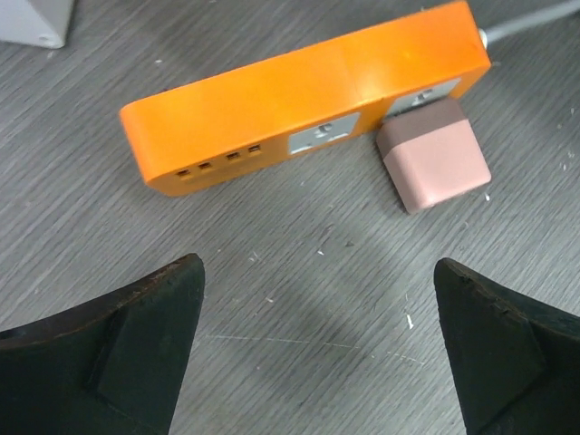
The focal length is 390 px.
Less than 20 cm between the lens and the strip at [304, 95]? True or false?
true
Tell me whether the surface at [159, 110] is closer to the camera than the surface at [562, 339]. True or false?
false
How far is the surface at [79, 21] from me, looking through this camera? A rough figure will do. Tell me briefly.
The depth is 21 cm.
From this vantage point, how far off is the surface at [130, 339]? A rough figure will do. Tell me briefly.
Maybe 10 cm.
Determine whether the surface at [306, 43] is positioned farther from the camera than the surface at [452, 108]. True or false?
true
